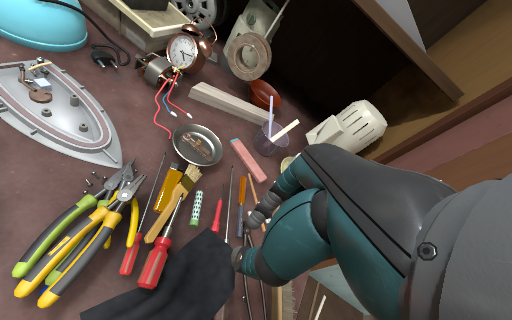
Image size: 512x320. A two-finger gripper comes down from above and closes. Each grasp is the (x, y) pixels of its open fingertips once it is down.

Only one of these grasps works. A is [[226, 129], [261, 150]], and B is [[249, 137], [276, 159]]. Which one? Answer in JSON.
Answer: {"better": "B", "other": "finger_hits_object"}

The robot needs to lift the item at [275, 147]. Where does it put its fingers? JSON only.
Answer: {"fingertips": [[250, 129], [274, 160]]}

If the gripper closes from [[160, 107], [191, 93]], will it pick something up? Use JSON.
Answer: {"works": false, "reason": "misses"}

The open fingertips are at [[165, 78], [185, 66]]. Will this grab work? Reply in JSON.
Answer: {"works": false, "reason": "finger_hits_object"}

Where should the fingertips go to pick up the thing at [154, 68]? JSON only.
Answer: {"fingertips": [[130, 68], [180, 89]]}

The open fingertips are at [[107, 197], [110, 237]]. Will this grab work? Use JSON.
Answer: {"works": false, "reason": "finger_hits_object"}

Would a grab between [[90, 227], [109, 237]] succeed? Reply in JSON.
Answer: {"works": false, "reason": "too_narrow"}

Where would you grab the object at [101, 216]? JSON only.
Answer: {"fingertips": [[76, 217], [123, 247]]}

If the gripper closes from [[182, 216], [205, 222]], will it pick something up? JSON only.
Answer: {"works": true}

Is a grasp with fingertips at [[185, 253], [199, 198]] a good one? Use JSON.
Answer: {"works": false, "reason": "finger_hits_object"}

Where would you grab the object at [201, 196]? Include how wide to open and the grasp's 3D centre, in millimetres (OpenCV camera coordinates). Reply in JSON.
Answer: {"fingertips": [[189, 236], [199, 185]], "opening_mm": 83, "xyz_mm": [-92, 73, 315]}

